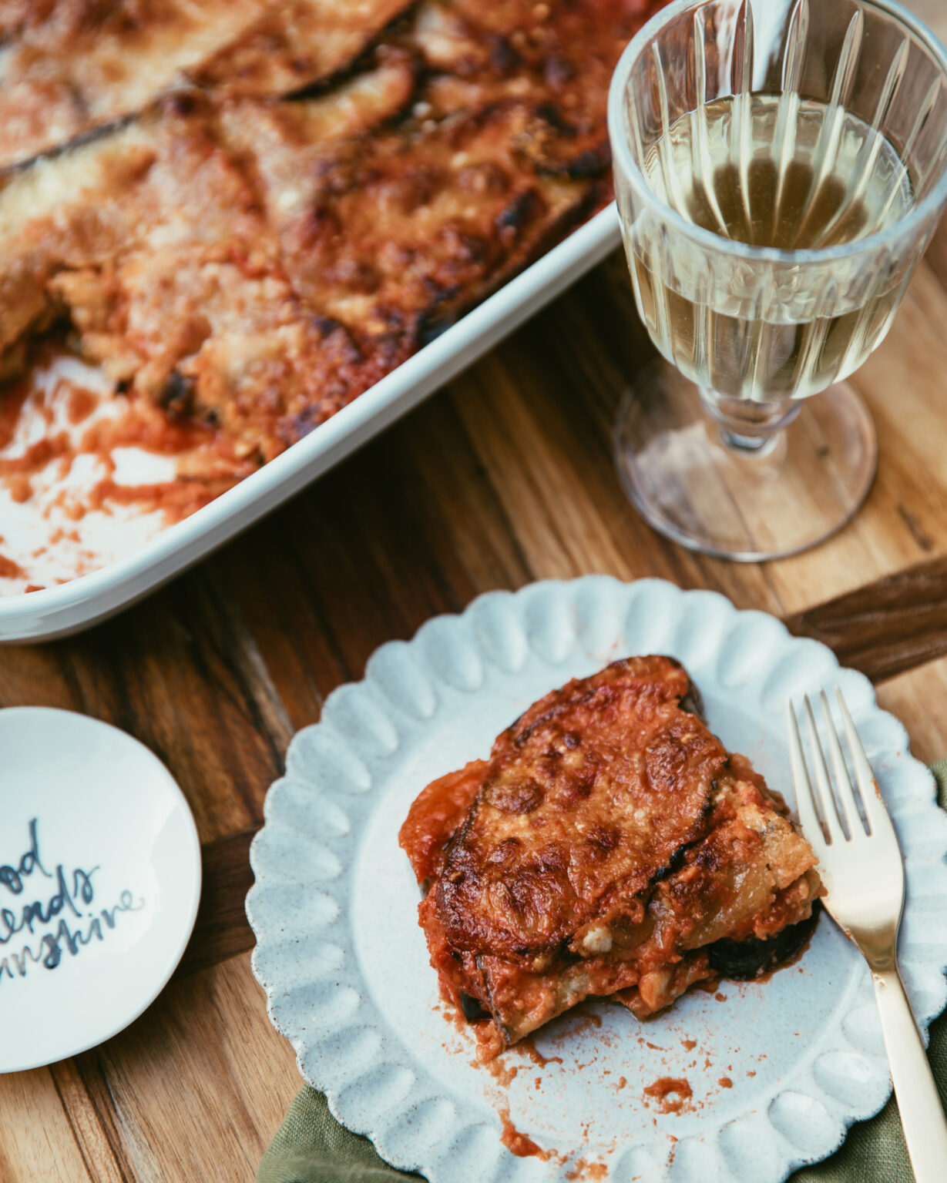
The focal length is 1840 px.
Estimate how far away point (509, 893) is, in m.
0.450
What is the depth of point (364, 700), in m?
0.500
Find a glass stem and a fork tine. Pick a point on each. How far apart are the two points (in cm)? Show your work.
Glass stem: at (748, 421), depth: about 52.2 cm
Fork tine: at (804, 789), depth: about 47.7 cm
Gap across the image: about 10.0 cm
Depth gap = 52.2 - 47.7 = 4.5 cm
Straight-line distance = sqrt(gap across the image^2 + depth gap^2) = sqrt(10.0^2 + 4.5^2) = 11.0 cm
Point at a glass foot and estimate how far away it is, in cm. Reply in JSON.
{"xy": [742, 479], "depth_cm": 54.5}
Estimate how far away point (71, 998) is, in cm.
47.5
